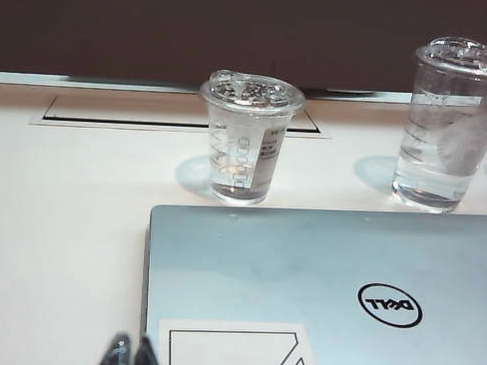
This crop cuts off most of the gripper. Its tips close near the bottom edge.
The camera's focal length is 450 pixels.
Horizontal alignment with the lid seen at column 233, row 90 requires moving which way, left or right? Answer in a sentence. To bring the tool in line with the lid seen at column 233, row 90, nudge it right.
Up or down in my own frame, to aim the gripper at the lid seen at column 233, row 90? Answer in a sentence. For pointing at the lid seen at column 233, row 90, the required vertical shift in gripper coordinates is down.
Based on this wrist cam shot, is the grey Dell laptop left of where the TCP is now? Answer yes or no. No
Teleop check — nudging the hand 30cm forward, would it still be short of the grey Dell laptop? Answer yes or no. No
